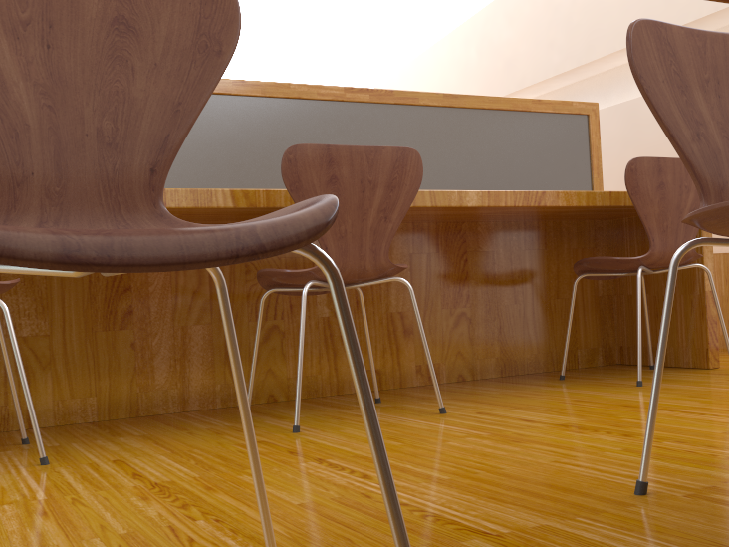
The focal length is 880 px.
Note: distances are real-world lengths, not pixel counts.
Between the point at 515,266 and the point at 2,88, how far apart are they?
8.19ft

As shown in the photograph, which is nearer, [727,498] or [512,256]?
[727,498]

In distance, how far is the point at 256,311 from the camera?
9.03 ft

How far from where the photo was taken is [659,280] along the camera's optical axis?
10.5ft

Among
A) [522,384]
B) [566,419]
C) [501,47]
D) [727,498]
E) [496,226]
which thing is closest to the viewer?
[727,498]

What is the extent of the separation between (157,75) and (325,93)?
2024 millimetres

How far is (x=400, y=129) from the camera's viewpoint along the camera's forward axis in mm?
3072

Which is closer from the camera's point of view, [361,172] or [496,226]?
[361,172]

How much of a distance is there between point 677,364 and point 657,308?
0.71 feet

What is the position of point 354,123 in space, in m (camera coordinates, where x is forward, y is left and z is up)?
(2.99, 0.04, 0.51)

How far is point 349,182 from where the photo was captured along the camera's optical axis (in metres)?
2.18

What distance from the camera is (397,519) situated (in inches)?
27.0

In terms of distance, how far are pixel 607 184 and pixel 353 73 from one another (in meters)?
3.32

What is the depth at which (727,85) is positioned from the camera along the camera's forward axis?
53.9 inches

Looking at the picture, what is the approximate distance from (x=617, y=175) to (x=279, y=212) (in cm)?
384

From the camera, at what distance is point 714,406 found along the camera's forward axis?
2.11 m

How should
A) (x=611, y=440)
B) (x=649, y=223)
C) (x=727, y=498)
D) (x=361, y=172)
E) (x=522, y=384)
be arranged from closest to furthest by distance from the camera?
(x=727, y=498)
(x=611, y=440)
(x=361, y=172)
(x=649, y=223)
(x=522, y=384)

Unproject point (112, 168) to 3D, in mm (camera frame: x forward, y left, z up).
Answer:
(913, 260, 107)

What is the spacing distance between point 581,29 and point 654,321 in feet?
6.70

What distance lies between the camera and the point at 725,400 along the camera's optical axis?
7.24 feet

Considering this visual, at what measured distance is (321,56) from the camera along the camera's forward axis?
7.86 meters

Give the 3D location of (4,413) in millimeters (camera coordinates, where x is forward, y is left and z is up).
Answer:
(2409, 985, -384)

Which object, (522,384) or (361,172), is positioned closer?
(361,172)
